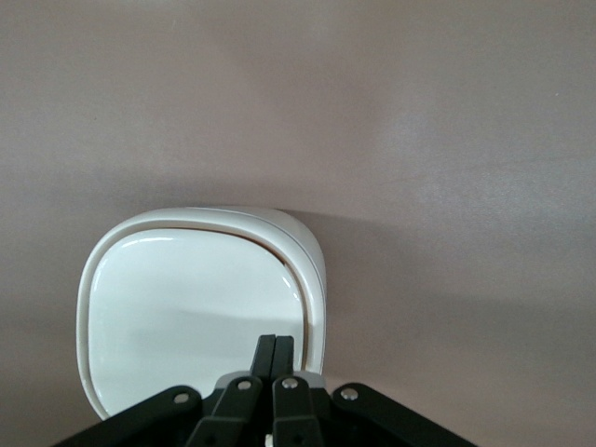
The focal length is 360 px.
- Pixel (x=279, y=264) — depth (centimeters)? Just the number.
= 17.7
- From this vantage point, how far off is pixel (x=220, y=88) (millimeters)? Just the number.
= 304
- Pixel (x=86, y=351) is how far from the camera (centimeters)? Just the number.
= 19.2
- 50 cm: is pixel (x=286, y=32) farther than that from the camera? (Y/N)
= N
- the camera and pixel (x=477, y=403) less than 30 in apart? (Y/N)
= Y
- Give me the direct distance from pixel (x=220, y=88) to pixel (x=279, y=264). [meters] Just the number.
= 0.194
